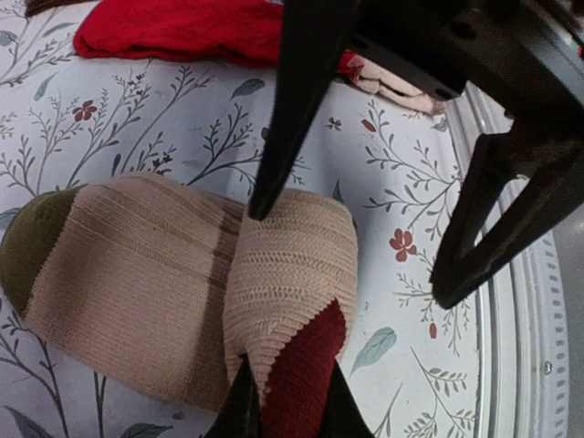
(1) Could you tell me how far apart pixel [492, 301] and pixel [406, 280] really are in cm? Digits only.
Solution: 7.3
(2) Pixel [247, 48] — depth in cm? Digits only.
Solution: 16.7
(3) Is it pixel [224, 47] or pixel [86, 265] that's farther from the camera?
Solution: pixel [224, 47]
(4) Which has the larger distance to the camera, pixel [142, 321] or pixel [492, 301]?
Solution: pixel [492, 301]
